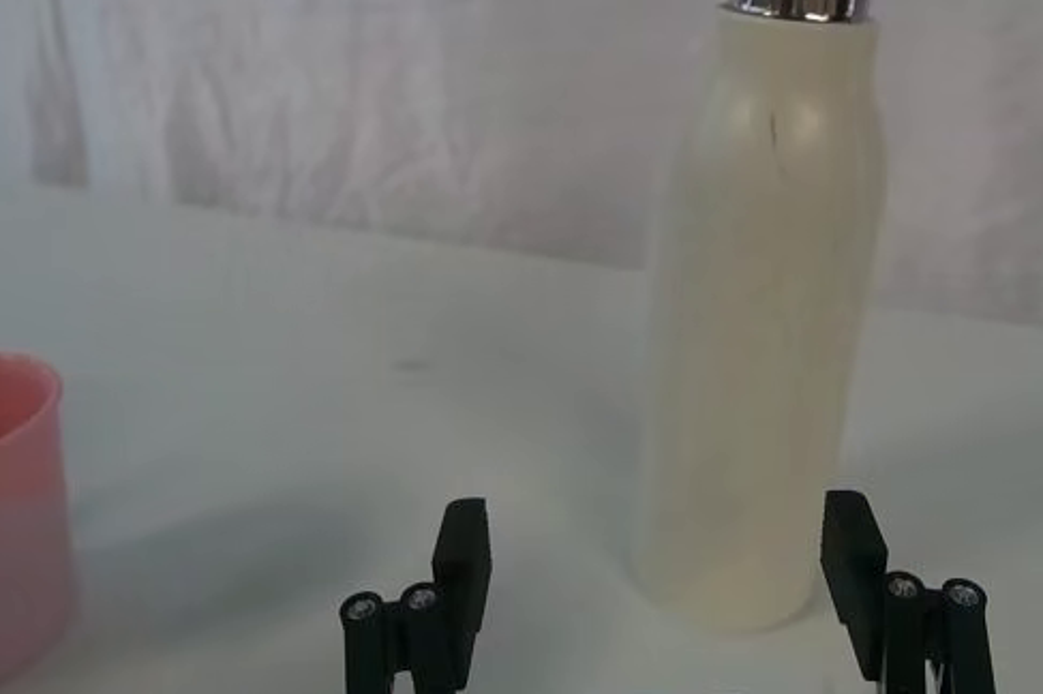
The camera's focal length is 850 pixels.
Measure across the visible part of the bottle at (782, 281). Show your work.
True size ≈ 6.5 cm
Edges: (652, 259), (865, 296)
Apparent size = √((865 − 652)² + (296 − 259)²) = 216 px
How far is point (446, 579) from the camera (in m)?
0.16
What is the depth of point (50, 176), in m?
0.73
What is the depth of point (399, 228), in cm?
67.4
